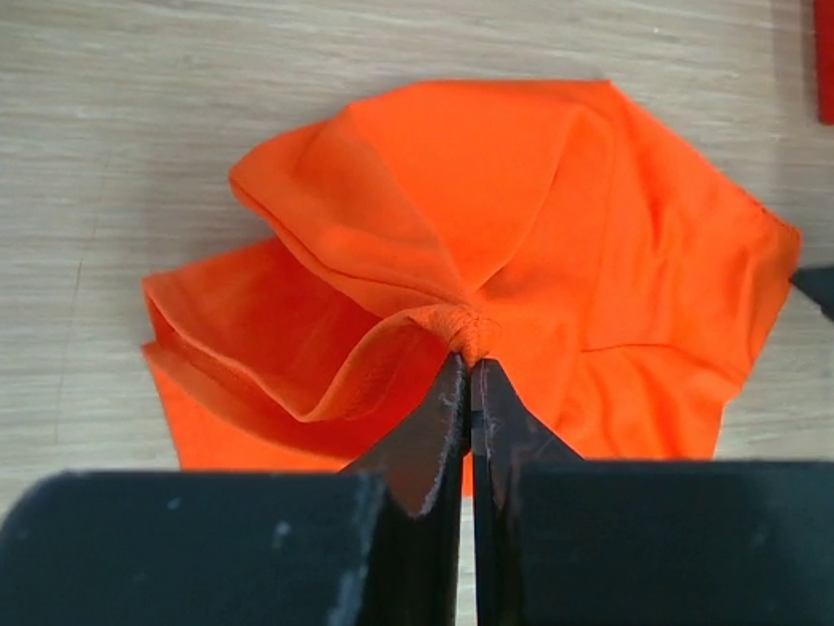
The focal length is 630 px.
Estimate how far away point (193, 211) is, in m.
0.368
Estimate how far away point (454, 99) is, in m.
0.392
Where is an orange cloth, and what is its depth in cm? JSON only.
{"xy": [533, 226], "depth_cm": 41.1}
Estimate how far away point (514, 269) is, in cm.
40.6
